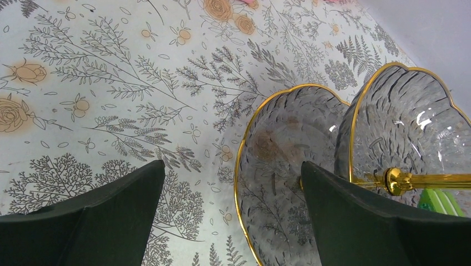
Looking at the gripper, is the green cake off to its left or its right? right
